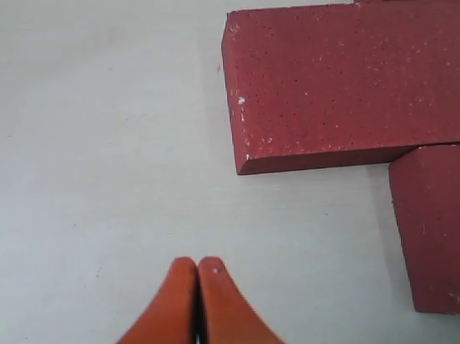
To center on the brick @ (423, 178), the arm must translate right.
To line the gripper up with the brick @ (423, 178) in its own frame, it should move 17 cm right and 3 cm down.
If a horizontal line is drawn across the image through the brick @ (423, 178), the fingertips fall below it.
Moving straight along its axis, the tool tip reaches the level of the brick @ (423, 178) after 18 cm.
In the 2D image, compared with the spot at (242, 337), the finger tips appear higher.
